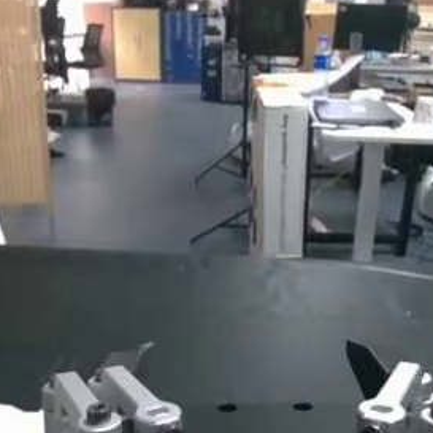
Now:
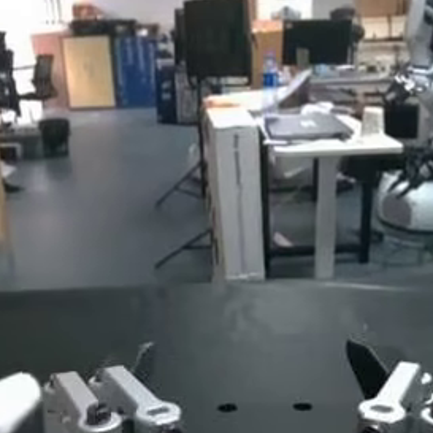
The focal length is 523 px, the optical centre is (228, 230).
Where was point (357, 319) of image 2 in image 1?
[400, 305]
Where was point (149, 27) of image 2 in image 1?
[200, 2]
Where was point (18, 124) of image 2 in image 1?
[64, 91]
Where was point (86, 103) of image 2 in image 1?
[132, 75]
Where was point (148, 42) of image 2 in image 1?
[197, 17]
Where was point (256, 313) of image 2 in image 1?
[300, 289]
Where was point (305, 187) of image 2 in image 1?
[346, 175]
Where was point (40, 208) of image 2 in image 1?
[82, 175]
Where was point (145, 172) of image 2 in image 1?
[186, 147]
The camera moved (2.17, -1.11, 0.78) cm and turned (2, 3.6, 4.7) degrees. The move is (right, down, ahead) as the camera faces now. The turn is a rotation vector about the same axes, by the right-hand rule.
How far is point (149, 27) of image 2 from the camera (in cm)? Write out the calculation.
In image 1: (200, 2)
Lens distortion: small
Without the rotation = (200, 2) rotated by (-2, -3.6, -4.7) degrees = (150, 26)
Parallax in x = 150 - 149 = 1 px, too small to triangulate
Depth ≈ 670.0 cm
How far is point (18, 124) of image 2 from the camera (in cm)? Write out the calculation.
In image 1: (64, 91)
Lens distortion: small
Without the rotation = (64, 91) rotated by (-2, -3.6, -4.7) degrees = (18, 123)
Parallax in y = 123 - 124 = -1 px, too small to triangulate
Depth ≈ 552.0 cm
